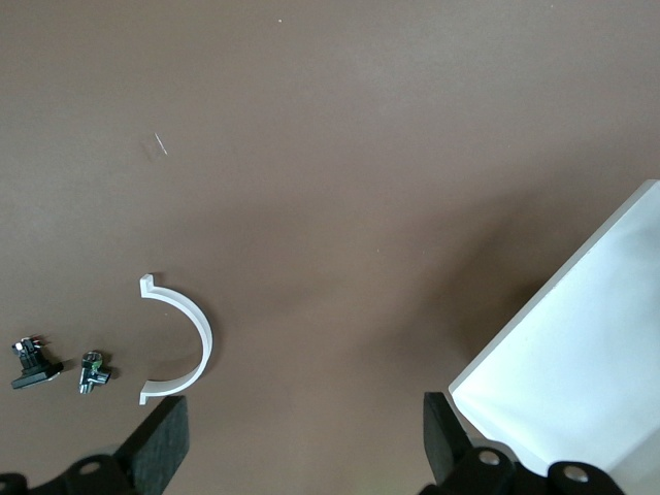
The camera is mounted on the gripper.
Input: Of the surface at column 111, row 342 and the surface at column 305, row 63, which has the smaller depth? Format: JSON
Output: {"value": "surface at column 305, row 63"}
Input: Along the viewing direction, how far away is the surface at column 53, row 77, in cm? Format: JSON
Output: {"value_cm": 46.0}
Input: Quick check: how far is the surface at column 358, row 350 from the surface at column 305, row 63, in cm? Format: JSON
Output: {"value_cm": 39.1}
